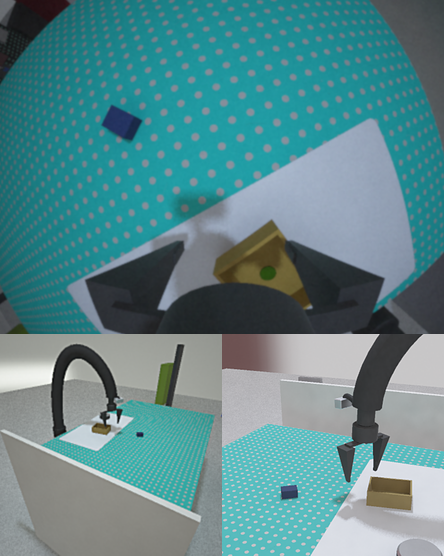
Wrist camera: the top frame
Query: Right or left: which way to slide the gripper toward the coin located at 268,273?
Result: From what I can see, right.
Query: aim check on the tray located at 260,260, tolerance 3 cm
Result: no
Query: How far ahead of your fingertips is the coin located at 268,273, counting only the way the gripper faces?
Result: 5.2 cm ahead.
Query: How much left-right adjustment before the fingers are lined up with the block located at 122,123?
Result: Something like 13.1 cm to the left.
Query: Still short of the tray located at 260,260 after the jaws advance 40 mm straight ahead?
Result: yes
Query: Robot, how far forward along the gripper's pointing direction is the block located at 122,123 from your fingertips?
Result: Still 4.3 cm.
